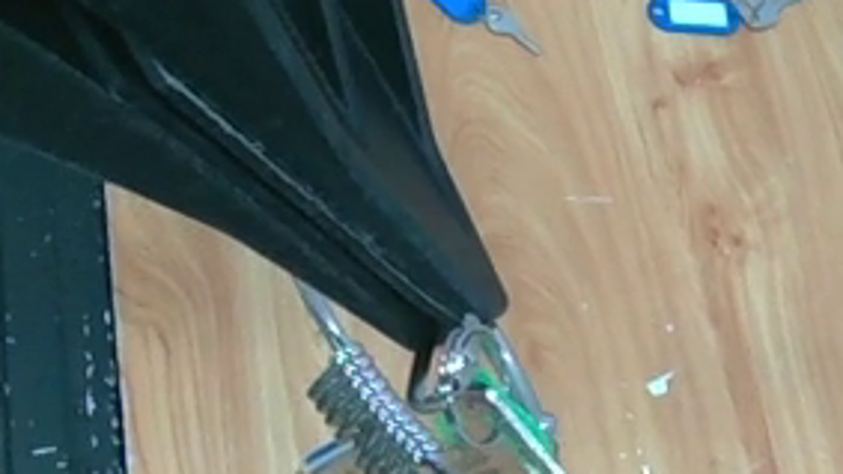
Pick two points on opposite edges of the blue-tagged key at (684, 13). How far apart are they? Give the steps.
True size ≈ 4.8 cm
Endpoints: (647, 13), (740, 13)
Size in the image = 740 - 647 = 93 px
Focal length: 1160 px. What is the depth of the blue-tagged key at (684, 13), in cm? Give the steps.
Depth = focal length · true size / size in the image = 1160 · 4.8 / 93 = 59.9 cm
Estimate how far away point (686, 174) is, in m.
0.56
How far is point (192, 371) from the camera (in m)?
0.47
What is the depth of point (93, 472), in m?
0.45
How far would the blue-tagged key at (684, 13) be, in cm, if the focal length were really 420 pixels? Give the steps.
Depth = focal length · true size / size in the image = 420 · 4.8 / 93 = 21.7 cm
